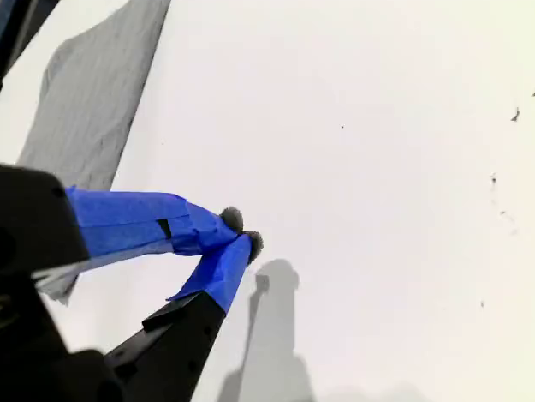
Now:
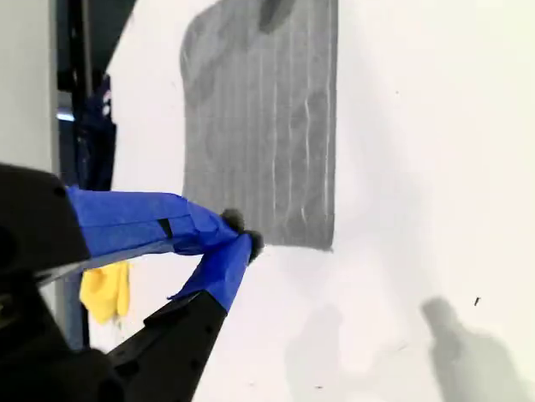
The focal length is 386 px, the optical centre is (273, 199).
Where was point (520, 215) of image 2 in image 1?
[181, 277]
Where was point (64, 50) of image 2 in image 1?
out of view
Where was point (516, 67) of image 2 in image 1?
[223, 134]
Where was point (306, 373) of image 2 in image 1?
out of view
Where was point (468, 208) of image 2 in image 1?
[150, 263]
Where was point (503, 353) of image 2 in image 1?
out of view
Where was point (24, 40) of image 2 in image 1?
out of view
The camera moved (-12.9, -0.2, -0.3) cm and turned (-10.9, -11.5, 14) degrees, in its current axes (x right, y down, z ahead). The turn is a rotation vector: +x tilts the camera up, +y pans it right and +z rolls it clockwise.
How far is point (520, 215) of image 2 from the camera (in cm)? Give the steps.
In image 1: (181, 277)
Lens distortion: small
Without the rotation = (181, 277) rotated by (10.9, 11.5, -14) degrees = (273, 212)
Disparity in x = 273 - 520 = -247 px
Pixels from centre = 273 - 273 = 0 px
Depth = (focal length × move right - pixels from centre × move ahead) / disparity = (386 × (-12.9) - 0 × (-0.3)) / (-247) = (-4979.4 - 0) / (-247) = -4979.4 / (-247) = 20.2 cm
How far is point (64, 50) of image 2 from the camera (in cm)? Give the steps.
In image 1: out of view, so can't triangulate
Estimated depth ≈ 93.4 cm
